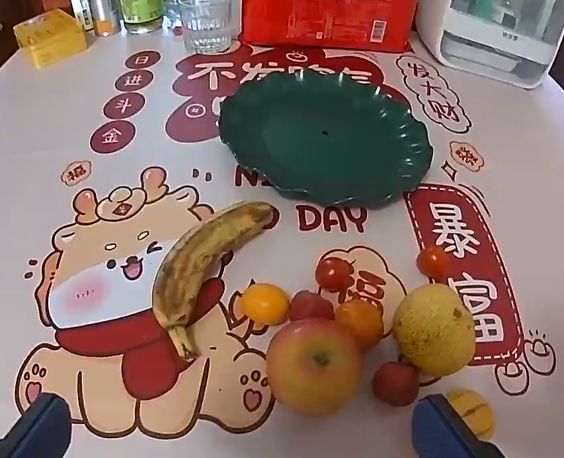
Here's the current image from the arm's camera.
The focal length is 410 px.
The z-distance from the camera to pixel (51, 152) is 42.5 cm.
In this image, the depth of pixel (559, 115) is roughly 61.6 cm.
Pixel (8, 146) is farther from the camera than pixel (543, 292) by 7.5 cm.
Seen from the camera, pixel (282, 277) lies at a depth of 34.1 cm.
Along the camera's viewing axis, pixel (214, 410) is 26.4 cm out.
In this image, the depth of pixel (520, 34) is roughly 55.2 cm.
